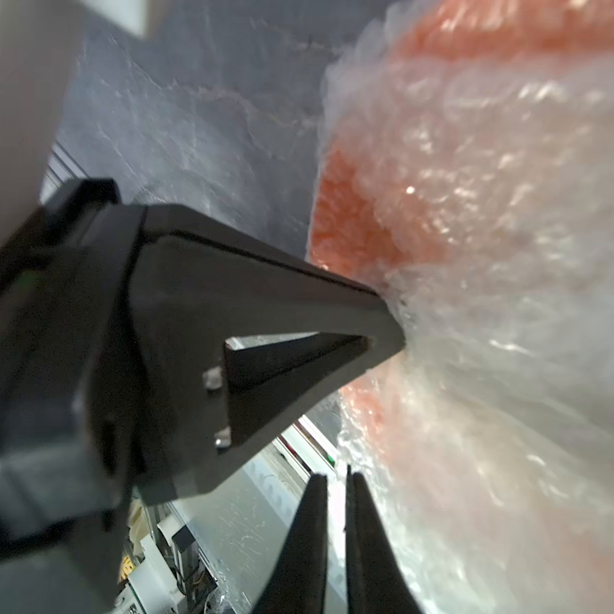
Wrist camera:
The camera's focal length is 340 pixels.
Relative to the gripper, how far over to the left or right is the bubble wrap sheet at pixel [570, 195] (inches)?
1.8 inches to the right
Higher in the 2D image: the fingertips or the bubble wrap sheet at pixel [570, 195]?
the bubble wrap sheet at pixel [570, 195]
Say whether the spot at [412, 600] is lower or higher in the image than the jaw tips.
lower
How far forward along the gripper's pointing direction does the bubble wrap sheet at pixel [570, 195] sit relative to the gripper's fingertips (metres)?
approx. 0.006 metres
